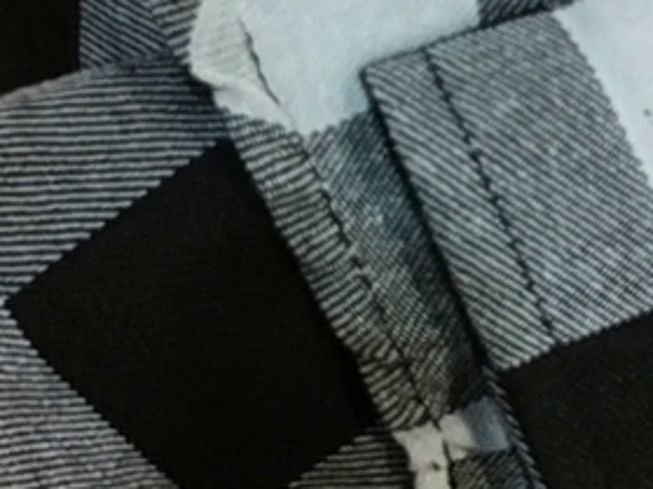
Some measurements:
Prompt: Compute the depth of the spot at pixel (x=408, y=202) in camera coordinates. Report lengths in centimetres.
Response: 9.0 cm or so.

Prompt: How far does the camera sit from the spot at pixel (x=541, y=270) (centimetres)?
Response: About 8.7 cm from the camera.

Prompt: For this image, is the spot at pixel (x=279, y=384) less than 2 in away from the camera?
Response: no

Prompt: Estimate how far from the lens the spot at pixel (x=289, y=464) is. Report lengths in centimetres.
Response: The camera is 9.1 cm from the spot at pixel (x=289, y=464).

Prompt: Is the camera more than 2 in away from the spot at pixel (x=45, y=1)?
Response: yes

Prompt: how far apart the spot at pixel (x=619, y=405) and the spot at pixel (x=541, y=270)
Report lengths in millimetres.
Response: Straight line: 18 mm.

